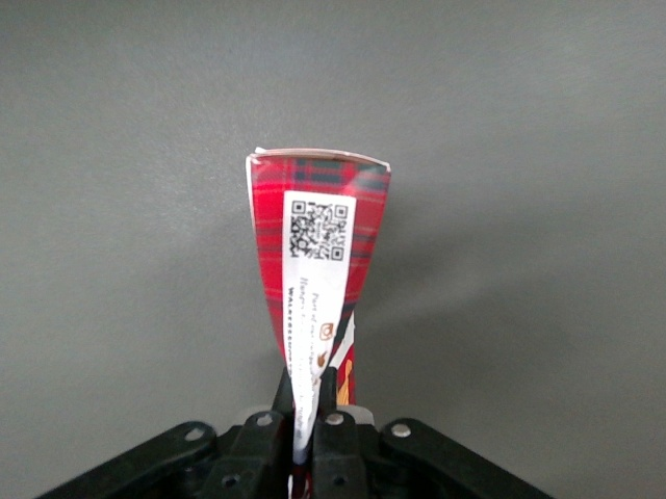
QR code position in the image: (317, 239)
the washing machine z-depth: washing machine not found
